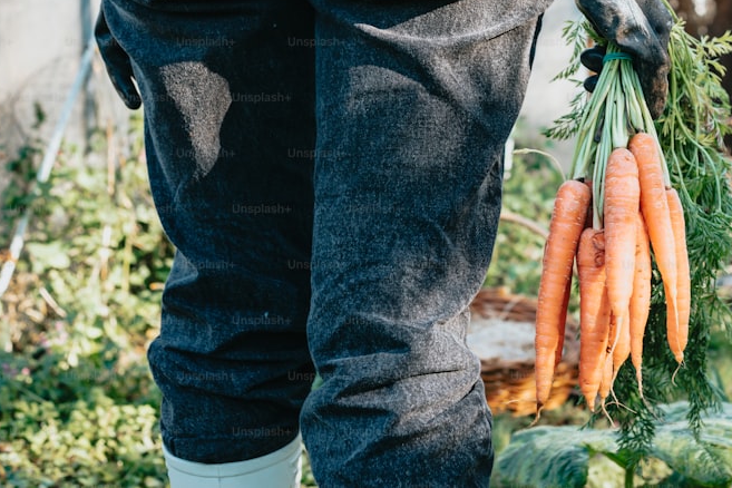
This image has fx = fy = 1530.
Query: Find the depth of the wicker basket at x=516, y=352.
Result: 209.2 centimeters
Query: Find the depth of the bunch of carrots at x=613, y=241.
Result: 132.8 centimeters
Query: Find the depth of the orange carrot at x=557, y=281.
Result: 138.2 centimeters
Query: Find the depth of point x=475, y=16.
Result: 118.0 centimeters
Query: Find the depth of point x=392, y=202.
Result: 116.7 centimeters
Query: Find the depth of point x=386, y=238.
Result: 116.5 centimeters
